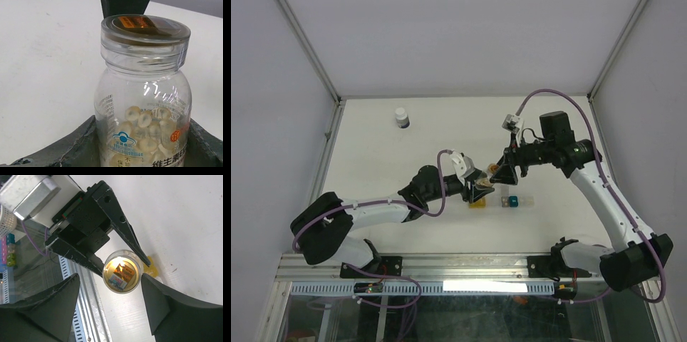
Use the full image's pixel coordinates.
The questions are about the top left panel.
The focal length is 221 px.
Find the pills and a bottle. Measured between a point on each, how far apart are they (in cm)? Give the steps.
Pills: at (142, 125), depth ≈ 9.6 cm
Bottle: at (144, 154), depth ≈ 10.2 cm
Gap in the image plane ≈ 1.4 cm
Depth gap = 10.2 - 9.6 = 0.6 cm
Distance = √(gap in the image plane² + depth gap²) = √(1.4² + 0.6²) = 1.5 cm
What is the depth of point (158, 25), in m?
0.097
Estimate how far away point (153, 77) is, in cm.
9.1
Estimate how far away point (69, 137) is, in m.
0.103
